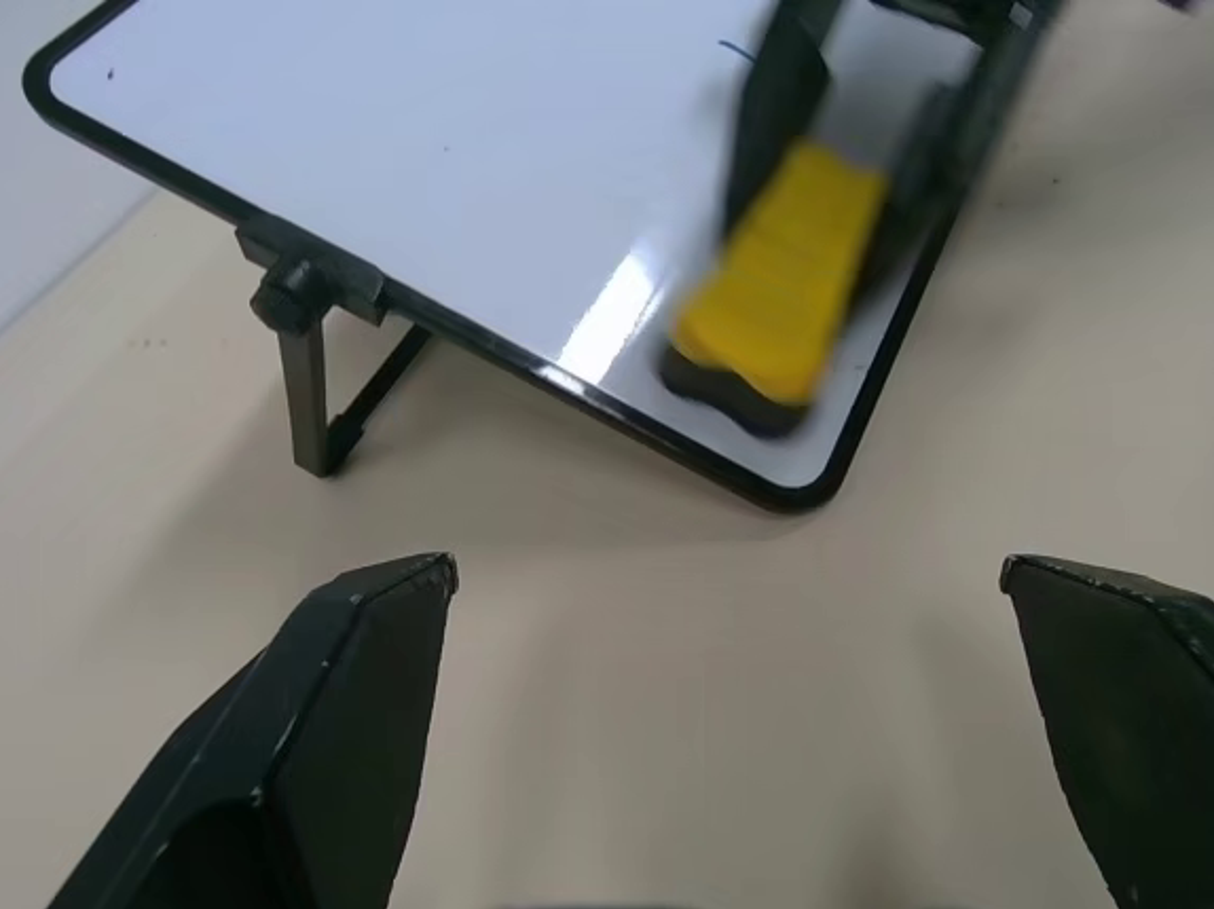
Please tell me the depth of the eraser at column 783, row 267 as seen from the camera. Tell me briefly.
0.174 m, roughly.
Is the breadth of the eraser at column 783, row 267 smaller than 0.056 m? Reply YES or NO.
YES.
